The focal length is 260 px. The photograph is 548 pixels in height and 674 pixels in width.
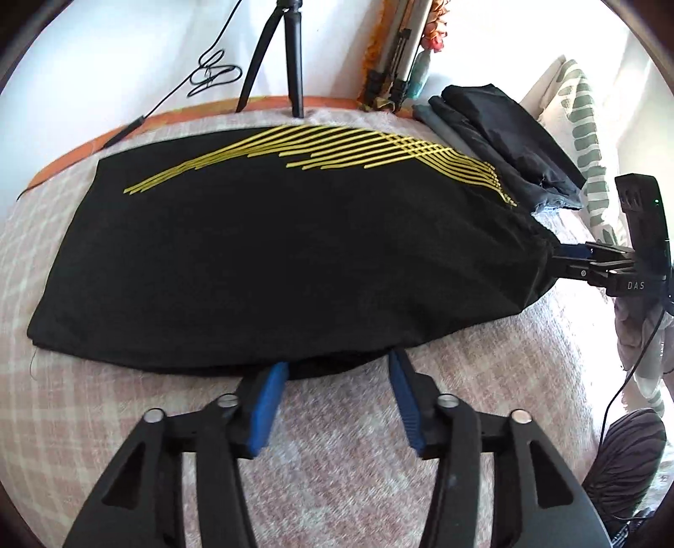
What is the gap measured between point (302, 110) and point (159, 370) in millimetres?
319

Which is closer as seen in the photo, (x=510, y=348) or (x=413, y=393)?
(x=413, y=393)

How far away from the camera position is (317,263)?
153mm

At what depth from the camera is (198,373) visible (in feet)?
0.37

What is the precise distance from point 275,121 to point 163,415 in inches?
12.43

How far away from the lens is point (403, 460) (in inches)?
4.65

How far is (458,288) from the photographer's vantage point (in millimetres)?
168

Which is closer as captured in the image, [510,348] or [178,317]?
[178,317]

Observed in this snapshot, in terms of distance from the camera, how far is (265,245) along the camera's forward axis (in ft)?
0.50

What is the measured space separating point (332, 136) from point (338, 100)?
0.22m

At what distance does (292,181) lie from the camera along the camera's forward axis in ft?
0.61

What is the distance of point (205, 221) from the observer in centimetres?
15.3

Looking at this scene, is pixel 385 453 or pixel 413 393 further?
pixel 385 453

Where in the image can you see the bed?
(127,422)

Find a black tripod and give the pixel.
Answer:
(294, 63)

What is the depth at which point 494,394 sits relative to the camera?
5.97 inches

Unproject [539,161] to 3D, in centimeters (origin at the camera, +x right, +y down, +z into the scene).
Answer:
(31.3, -19.0, 27.2)

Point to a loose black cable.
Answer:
(211, 76)

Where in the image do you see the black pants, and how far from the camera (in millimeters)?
(270, 253), 151 millimeters

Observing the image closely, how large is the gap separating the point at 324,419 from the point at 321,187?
0.16 m

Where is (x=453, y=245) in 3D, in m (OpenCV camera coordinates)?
(0.094, -0.032, 0.191)
